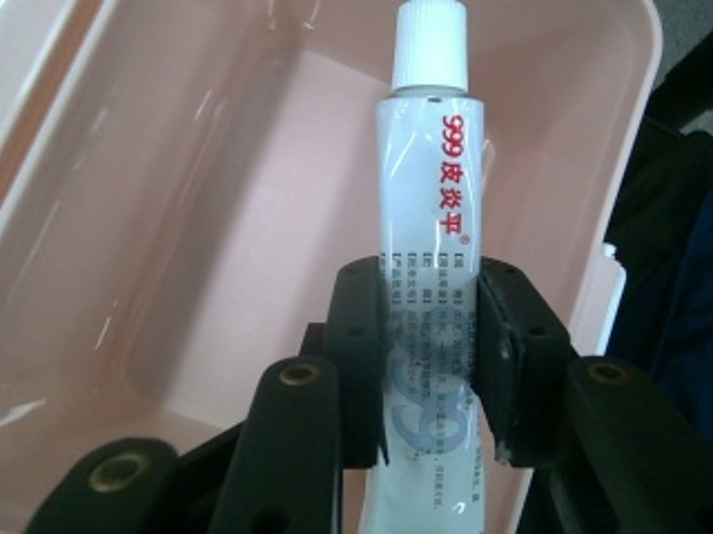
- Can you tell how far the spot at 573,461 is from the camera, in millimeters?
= 70
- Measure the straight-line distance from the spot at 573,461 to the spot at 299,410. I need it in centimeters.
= 4.2
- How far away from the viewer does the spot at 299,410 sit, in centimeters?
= 6.4
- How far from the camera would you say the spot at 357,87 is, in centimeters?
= 26.9
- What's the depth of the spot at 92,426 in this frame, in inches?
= 8.2
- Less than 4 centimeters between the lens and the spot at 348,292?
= nope
